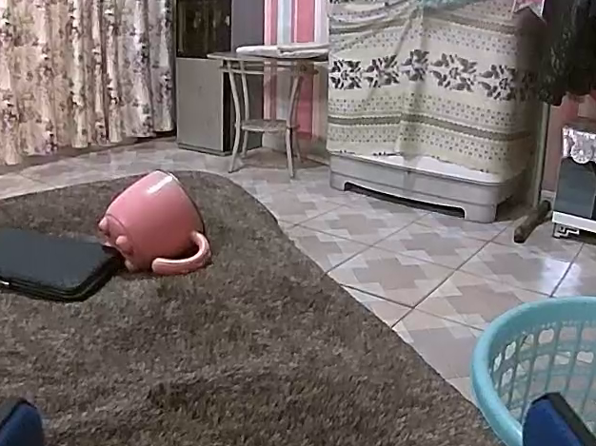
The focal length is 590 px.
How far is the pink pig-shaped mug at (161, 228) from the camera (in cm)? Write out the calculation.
Physical span: about 7.6 cm
Edges: (123, 257), (195, 205)
Span in the image = sqrt((195 - 123)^2 + (257 - 205)^2) = 89 px
Distance = focal length * physical span / span in the image = 590 * 7.6 / 89 = 50.4 cm
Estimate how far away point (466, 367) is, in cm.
123.3
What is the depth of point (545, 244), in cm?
191.2
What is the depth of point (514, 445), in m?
0.296
